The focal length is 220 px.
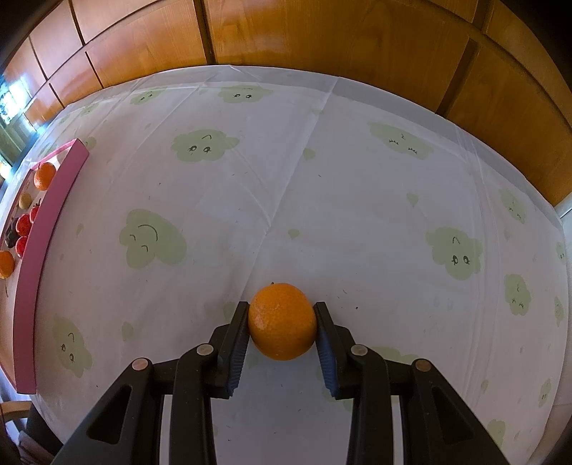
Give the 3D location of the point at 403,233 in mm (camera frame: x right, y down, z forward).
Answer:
(87, -12, 140)

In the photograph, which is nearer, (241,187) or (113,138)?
(241,187)

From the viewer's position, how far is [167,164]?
0.164m

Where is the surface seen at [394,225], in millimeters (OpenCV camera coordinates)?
(80, -17, 141)

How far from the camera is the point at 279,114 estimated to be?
18.5 centimetres

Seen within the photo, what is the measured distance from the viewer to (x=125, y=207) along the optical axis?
149mm

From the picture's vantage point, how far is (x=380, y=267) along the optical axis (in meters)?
0.131

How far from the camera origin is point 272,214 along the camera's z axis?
145mm

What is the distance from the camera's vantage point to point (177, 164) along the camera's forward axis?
0.163 m

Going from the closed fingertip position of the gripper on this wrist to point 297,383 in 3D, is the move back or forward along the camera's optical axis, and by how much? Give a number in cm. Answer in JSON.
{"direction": "back", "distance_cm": 2.3}

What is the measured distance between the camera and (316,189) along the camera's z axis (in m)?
0.152

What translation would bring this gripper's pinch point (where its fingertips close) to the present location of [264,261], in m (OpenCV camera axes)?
(-0.012, -0.030, 0.003)

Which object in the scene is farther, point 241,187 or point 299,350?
point 241,187

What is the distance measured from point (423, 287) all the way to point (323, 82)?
0.256 meters

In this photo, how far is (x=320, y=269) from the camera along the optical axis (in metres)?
0.131

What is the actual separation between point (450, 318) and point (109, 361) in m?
0.245

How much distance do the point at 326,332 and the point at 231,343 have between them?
0.040m

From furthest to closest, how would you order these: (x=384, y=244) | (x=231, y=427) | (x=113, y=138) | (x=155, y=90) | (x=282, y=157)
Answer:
(x=155, y=90)
(x=113, y=138)
(x=282, y=157)
(x=384, y=244)
(x=231, y=427)

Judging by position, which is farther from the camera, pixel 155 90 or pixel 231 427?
pixel 155 90

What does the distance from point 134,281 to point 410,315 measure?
0.187 metres

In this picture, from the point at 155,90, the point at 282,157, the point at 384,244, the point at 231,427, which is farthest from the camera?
the point at 155,90

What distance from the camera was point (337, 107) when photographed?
191 millimetres

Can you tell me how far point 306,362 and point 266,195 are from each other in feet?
0.364

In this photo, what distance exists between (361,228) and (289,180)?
0.203 feet

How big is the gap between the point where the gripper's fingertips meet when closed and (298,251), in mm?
37

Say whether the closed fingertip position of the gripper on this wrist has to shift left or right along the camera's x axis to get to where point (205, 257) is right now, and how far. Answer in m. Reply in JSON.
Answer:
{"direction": "left", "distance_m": 0.049}

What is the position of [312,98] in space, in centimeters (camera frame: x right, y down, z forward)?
(3.3, -16.4, 19.6)
